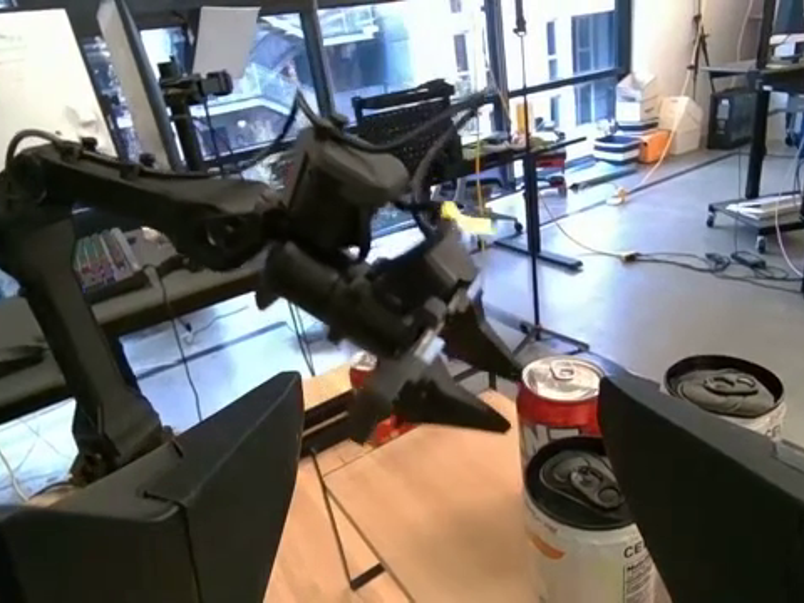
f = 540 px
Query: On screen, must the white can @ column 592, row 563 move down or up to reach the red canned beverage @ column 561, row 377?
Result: Up
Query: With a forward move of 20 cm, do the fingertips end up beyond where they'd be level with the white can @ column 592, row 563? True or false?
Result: True
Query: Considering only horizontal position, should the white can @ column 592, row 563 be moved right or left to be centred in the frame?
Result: Left
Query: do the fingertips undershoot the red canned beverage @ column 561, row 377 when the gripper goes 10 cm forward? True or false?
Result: True
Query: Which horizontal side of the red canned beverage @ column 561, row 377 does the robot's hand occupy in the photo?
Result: Left
